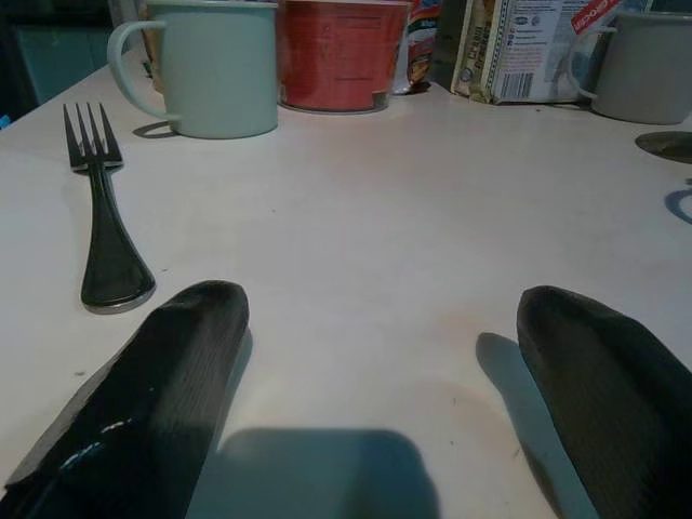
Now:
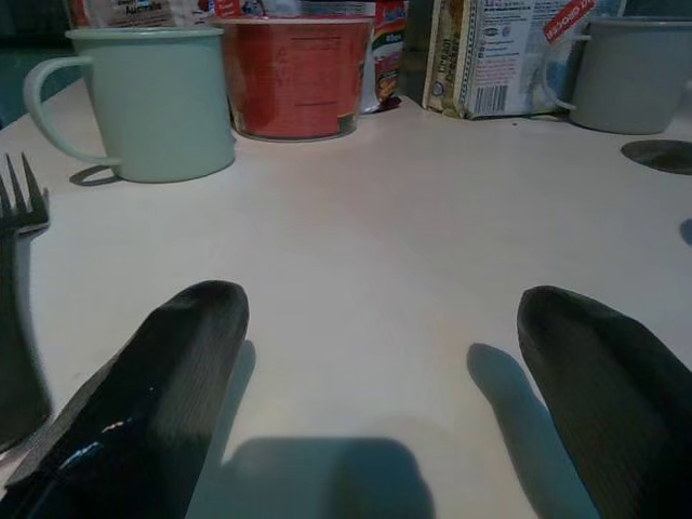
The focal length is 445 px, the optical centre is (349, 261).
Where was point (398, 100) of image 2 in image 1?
[428, 84]
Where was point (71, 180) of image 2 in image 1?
[135, 133]
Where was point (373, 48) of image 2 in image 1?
[409, 31]
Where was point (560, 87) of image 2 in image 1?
[584, 77]
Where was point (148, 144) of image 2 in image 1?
[205, 103]
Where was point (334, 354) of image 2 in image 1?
[369, 267]
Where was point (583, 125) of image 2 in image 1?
[603, 114]
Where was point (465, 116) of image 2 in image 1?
[491, 101]
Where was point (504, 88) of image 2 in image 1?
[530, 75]
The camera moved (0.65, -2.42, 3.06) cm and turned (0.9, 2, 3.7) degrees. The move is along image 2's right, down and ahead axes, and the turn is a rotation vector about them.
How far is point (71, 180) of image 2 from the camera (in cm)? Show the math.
In image 1: (135, 133)
Lens distortion: small
With the camera's turn undone = (135, 133) rotated by (-0.9, -2, -3.7) degrees = (109, 153)
Parallax in x = 109 - 71 = 38 px
Pixels from centre = 109 - 349 = -240 px
Depth = (focal length × move right - pixels from centre × move ahead) / parallax = (445 × 0.65 - (-240) × 3.06) / 38 = (289.25 - (-734.4)) / 38 = 1023.65 / 38 = 26.9 cm
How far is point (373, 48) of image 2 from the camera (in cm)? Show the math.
In image 1: (409, 31)
Lens distortion: small
With the camera's turn undone = (409, 31) rotated by (-0.9, -2, -3.7) degrees = (378, 38)
Parallax in y = 38 - 48 = -10 px
Pixels from centre = 38 - 261 = -223 px
Depth = (focal length × move down - pixels from centre × move ahead) / parallax = (445 × (-2.42) - (-223) × 3.06) / (-10) = (-1076.9 - (-682.38)) / (-10) = -394.52 / (-10) = 39.5 cm
